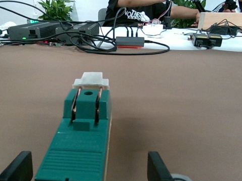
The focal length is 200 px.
Query: What's the lateral misalignment of the switch seen at (78, 147) relative to the jaws in centimeters? Use signs: + is right.
Result: -1.1
Query: State the up/down offset of the switch seen at (78, 147) from the gripper's pointing line in the end effector's frame. Answer in centimeters. Use signs: + is up.
Result: 2.1
